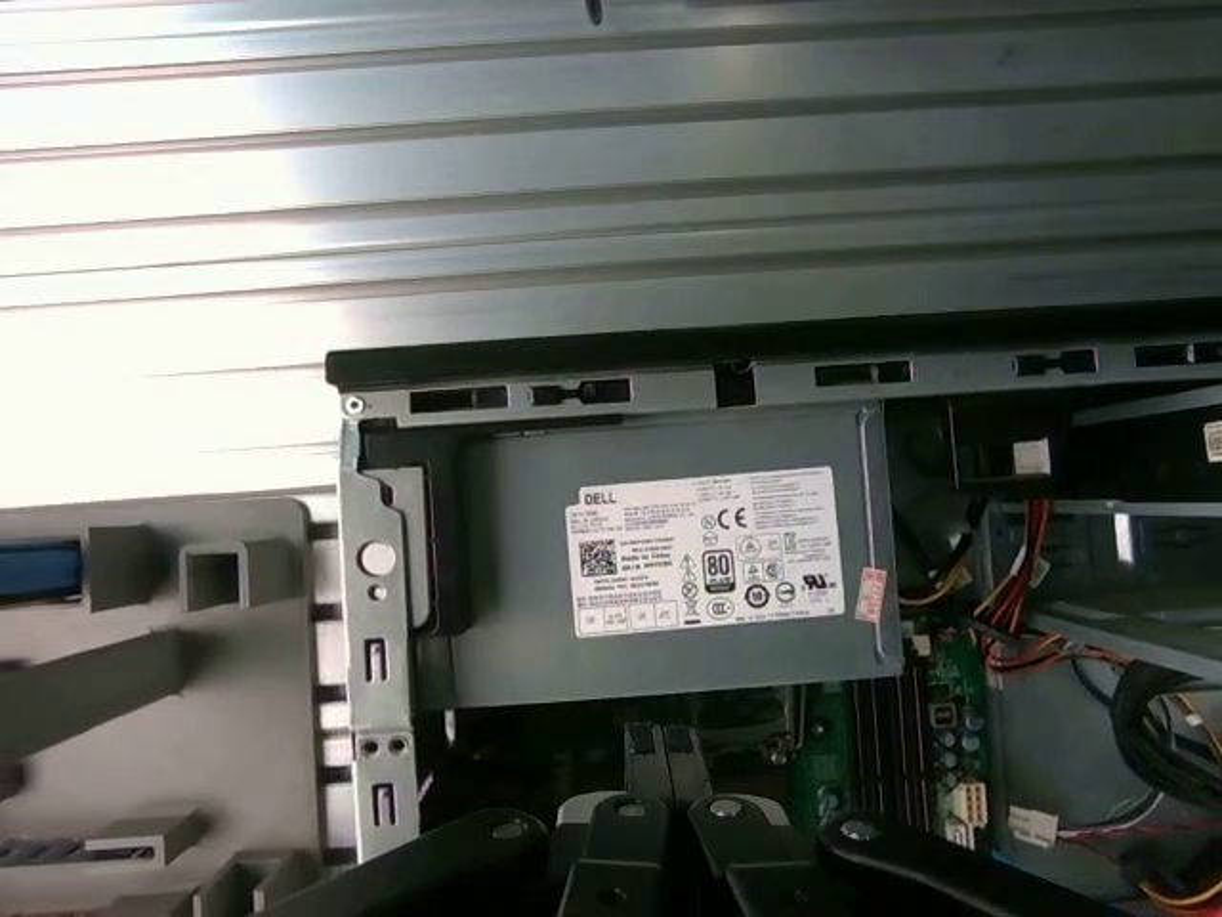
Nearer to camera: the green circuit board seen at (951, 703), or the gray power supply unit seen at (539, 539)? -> The gray power supply unit
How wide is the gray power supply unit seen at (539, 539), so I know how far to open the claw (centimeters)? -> Around 8.9 cm
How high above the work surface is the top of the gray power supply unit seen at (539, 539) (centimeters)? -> Around 17.1 cm
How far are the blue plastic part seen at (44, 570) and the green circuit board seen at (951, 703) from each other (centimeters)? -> Around 40.1 cm
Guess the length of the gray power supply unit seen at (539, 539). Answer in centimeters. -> Around 15.2 cm
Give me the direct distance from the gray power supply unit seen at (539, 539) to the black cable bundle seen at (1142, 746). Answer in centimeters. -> Around 28.9 cm
